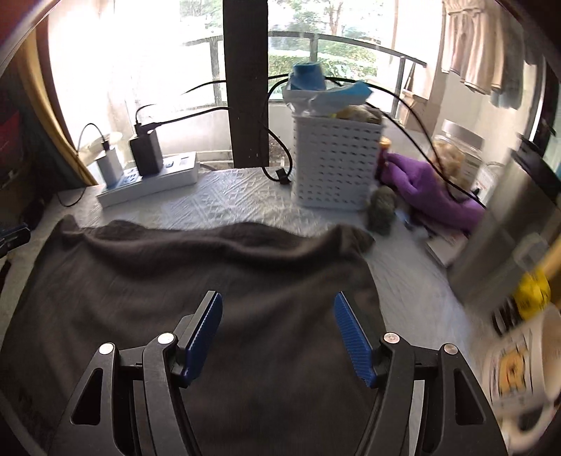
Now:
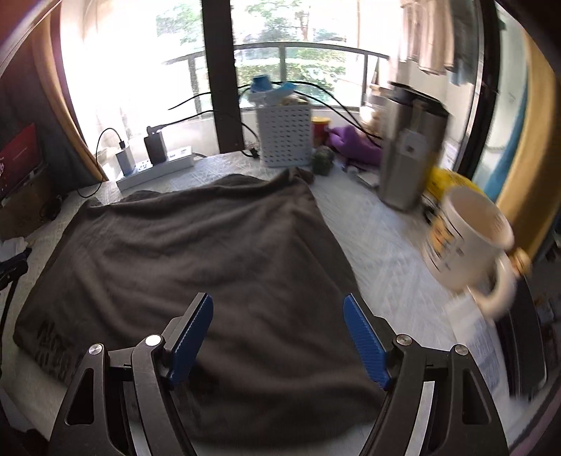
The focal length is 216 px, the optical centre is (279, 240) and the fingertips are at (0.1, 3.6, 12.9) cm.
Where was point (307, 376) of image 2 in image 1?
out of view
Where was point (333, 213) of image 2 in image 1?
[396, 316]
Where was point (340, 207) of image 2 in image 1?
[405, 302]
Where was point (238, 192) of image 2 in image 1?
[258, 261]
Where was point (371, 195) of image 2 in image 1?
[441, 279]
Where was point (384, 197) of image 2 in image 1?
[456, 285]
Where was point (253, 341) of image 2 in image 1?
out of view
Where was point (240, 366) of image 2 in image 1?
out of view
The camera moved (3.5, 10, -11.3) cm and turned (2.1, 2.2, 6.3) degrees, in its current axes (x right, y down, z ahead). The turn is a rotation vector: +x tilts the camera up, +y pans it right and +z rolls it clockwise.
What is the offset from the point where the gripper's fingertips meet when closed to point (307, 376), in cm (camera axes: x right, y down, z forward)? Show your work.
In image 1: out of view, so can't triangulate
Depth ≈ 13.9 cm
Right of the camera ≈ 2.1 cm
Down from the camera ≈ 10.2 cm
Offset = (right, down, depth) − fingertips = (2.1, 10.2, 13.9) − (0.1, 3.6, 12.9) = (2.0, 6.6, 1.0) cm
If I closed now, would that point be between the fingertips? no
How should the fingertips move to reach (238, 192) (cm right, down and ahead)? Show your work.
In image 1: (258, 261)
Lens distortion: small
Corrected for the turn = (258, 261) rotated by (-2.1, -2.2, -6.3) degrees = (252, 272)
Disparity in y = 272 − 192 = 80 px
Pixels from centre = 272 − 240 = 32 px
Depth = (focal length × move down − pixels from centre × move ahead) / disparity = (216 × 10 − 32 × (-11.3)) / 80 = (2160 − (-361.6)) / 80 = 2521.6 / 80 = 31.5 cm
Right of the camera ≈ -6.1 cm
Down from the camera ≈ -7.3 cm
Offset = (right, down, depth) − fingertips = (-6.1, -7.3, 31.5) − (0.1, 3.6, 12.9) = (-6.2, -10.9, 18.6) cm
If I closed now, would that point be between the fingertips? no
